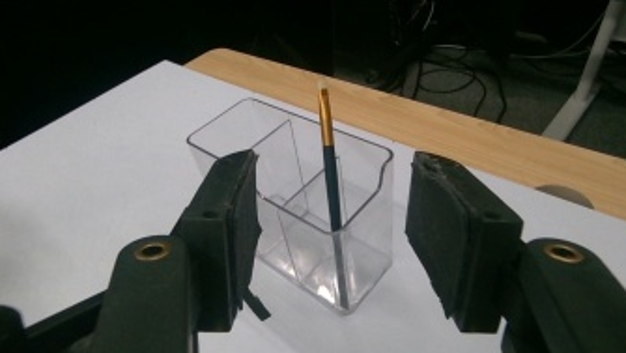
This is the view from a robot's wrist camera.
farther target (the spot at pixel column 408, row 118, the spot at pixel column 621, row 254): The spot at pixel column 408, row 118.
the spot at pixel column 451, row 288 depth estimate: 8 centimetres.
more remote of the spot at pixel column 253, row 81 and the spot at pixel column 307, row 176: The spot at pixel column 253, row 81.
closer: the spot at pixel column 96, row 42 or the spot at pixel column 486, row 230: The spot at pixel column 486, row 230.
